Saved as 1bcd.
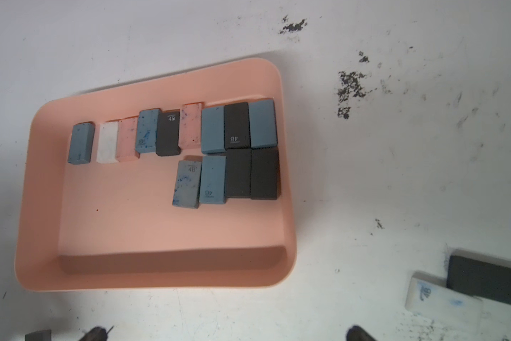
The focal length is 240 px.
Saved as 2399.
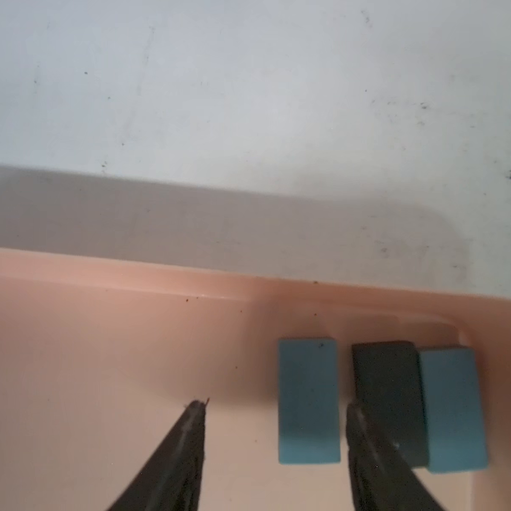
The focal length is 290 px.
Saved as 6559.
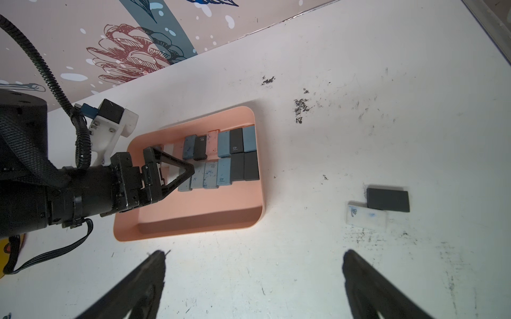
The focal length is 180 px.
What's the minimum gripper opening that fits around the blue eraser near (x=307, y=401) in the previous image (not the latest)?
0.024 meters
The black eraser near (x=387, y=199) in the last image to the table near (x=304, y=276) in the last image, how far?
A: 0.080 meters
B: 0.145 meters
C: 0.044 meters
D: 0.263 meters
B: 0.145 meters
